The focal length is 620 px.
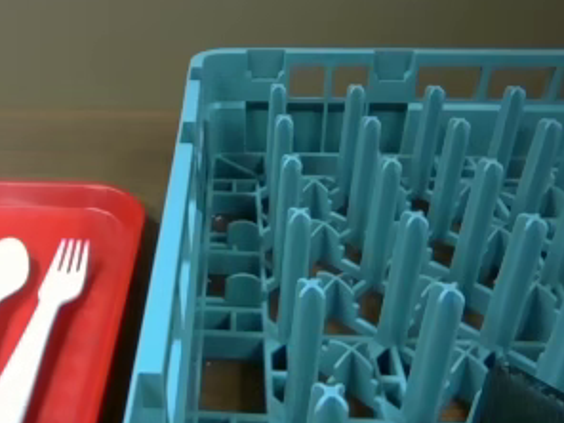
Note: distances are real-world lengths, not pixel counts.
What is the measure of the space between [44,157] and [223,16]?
0.694ft

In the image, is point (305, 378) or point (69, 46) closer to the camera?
point (305, 378)

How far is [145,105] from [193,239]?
335 millimetres

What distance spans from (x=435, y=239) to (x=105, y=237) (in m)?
0.22

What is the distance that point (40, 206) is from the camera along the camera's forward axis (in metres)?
0.44

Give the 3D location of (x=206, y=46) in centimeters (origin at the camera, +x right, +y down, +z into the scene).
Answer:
(-7.3, -15.8, 58.2)

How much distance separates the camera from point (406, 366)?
32.9 cm

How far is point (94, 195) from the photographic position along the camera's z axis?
439 mm

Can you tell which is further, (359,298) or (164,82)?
(164,82)

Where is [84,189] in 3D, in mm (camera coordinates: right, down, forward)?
(-145, -16, 440)

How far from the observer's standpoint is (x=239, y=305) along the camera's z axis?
349 mm

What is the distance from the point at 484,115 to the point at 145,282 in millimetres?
276

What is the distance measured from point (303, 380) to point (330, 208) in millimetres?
188

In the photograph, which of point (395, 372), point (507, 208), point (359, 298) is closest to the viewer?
point (395, 372)

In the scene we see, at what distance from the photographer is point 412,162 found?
47.2 centimetres

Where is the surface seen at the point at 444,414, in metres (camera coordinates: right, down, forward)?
(0.074, 0.094, 0.310)

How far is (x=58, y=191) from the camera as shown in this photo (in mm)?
439

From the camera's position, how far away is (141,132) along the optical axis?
0.57 m

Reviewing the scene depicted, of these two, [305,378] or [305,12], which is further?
[305,12]

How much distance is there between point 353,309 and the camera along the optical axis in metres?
0.35

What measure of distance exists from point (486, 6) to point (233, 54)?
0.882 feet

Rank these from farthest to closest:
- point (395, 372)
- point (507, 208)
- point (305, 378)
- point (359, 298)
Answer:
point (507, 208) → point (359, 298) → point (395, 372) → point (305, 378)

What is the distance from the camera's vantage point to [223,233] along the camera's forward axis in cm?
40.7
